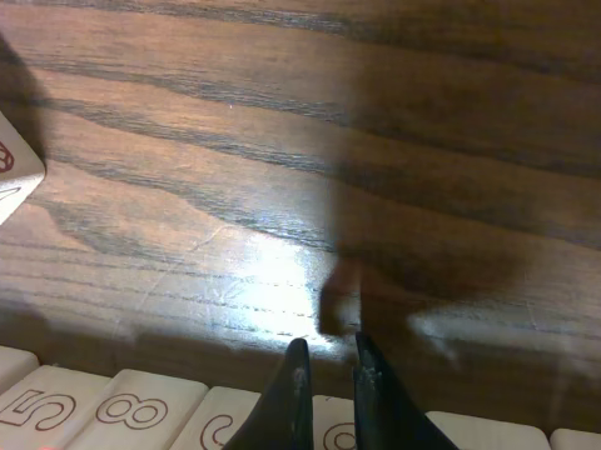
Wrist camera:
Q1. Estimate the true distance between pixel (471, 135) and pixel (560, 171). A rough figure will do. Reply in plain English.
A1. Close to 2 cm.

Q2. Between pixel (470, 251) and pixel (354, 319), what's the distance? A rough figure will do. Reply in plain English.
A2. I get 3 cm.

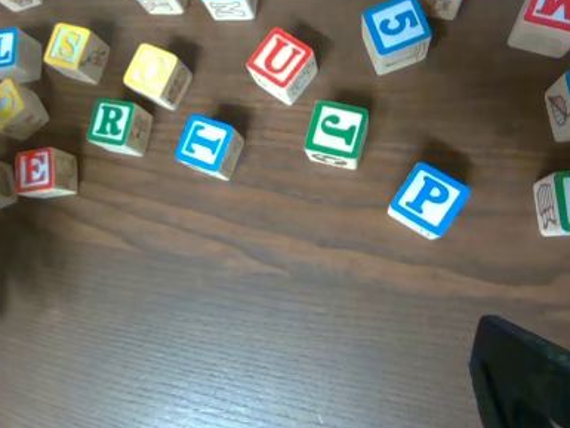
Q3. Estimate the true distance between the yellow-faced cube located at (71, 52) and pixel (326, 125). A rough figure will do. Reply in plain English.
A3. Close to 18 cm.

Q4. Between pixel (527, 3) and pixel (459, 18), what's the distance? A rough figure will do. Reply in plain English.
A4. I get 4 cm.

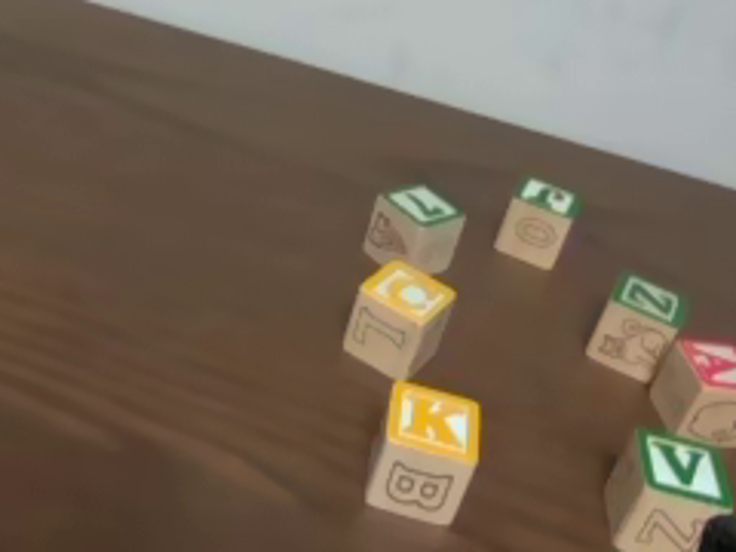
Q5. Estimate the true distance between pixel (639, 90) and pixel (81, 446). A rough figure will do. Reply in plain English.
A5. Close to 41 cm.

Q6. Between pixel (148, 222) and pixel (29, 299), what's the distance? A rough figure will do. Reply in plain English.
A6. I get 8 cm.

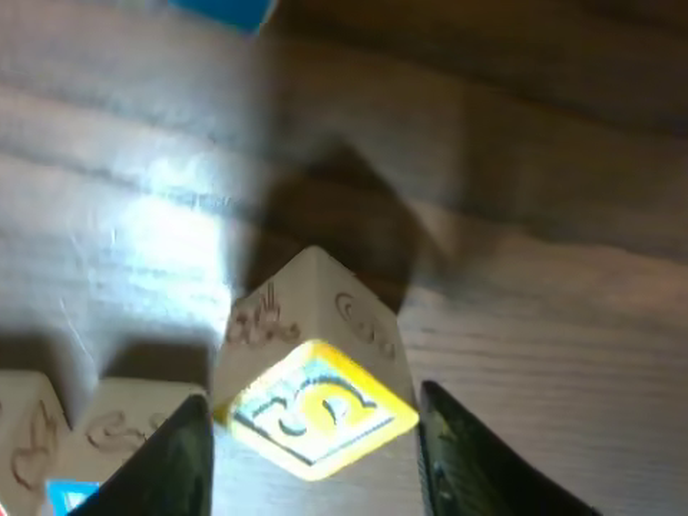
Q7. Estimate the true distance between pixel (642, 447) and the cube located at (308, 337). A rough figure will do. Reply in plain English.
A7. Close to 12 cm.

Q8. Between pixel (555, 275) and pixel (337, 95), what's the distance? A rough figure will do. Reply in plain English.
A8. I get 7 cm.

